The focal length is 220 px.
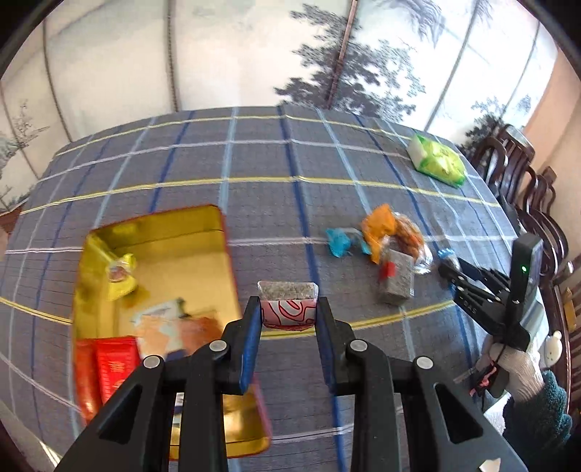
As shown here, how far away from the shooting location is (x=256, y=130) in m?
0.40

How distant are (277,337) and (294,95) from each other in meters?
0.67

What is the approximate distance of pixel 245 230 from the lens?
0.887ft

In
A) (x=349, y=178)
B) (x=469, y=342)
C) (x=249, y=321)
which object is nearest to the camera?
(x=249, y=321)

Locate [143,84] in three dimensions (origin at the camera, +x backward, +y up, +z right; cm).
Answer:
(-43.9, 49.8, -44.7)

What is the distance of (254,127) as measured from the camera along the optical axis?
0.40 m

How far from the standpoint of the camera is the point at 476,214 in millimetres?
371

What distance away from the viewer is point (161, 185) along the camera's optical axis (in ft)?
0.97

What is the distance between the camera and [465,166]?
0.50 m

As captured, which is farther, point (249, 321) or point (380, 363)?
point (249, 321)

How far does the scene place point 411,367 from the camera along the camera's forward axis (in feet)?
0.21

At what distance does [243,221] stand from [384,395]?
0.26m

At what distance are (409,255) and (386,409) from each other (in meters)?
0.26

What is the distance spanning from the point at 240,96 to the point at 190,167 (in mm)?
411

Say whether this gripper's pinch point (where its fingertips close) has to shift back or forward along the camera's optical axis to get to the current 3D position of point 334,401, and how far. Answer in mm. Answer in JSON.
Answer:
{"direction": "forward", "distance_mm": 47}

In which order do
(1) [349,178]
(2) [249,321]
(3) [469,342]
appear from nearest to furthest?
(2) [249,321], (3) [469,342], (1) [349,178]

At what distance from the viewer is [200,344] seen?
16.8 centimetres

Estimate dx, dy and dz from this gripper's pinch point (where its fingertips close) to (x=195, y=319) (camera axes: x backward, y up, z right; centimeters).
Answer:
(-5.0, -3.0, -8.3)

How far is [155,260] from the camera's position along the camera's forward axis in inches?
9.13

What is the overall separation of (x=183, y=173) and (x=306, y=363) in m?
0.32

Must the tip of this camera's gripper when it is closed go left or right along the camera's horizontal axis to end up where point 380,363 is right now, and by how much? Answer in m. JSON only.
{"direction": "right", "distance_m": 0.031}

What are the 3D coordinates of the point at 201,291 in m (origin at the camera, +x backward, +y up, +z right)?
(-0.224, -0.047, -0.094)

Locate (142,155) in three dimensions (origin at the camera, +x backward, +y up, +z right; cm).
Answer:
(-33.2, 17.3, -27.7)

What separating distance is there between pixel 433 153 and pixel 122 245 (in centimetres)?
56.8

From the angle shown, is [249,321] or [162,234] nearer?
[249,321]

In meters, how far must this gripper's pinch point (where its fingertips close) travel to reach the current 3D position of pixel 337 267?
0.14

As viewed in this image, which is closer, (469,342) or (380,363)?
(380,363)
